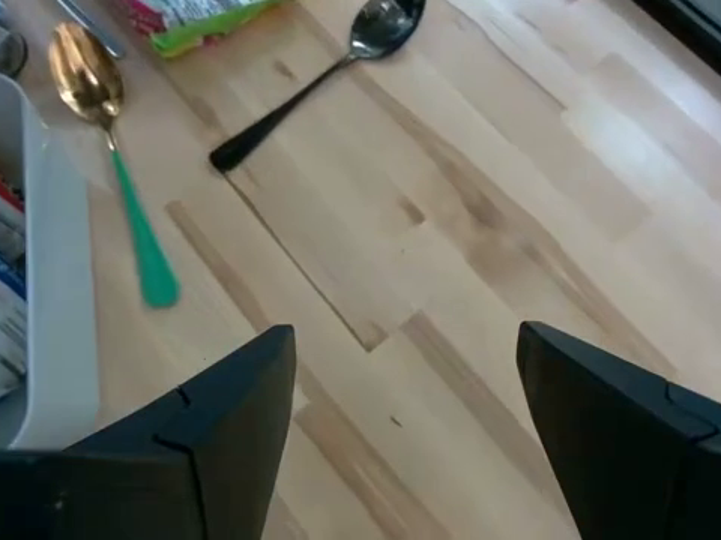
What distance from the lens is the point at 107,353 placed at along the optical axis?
0.940 ft

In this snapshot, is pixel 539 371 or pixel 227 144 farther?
pixel 227 144

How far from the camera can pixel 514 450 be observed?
0.281m

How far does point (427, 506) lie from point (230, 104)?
288 mm

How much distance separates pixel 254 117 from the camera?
1.124 feet

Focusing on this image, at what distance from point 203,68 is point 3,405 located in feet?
0.815

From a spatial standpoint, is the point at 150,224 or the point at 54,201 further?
the point at 150,224

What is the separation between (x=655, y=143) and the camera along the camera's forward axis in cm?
35.5

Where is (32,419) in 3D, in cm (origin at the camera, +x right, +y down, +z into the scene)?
(-13.1, 6.0, 19.8)

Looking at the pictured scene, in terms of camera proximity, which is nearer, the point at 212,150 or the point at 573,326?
the point at 573,326

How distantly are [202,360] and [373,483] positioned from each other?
0.120 metres

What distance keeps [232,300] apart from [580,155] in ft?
0.858

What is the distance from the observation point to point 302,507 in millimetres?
266

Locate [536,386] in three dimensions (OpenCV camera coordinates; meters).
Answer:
(0.039, 0.025, 0.107)

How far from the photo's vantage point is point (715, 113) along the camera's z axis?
1.204 ft

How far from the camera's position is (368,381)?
29.0 centimetres

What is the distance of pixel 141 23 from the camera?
0.334 metres

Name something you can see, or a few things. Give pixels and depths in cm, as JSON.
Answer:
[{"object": "tabletop", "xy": [524, 225], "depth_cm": 32.8}]
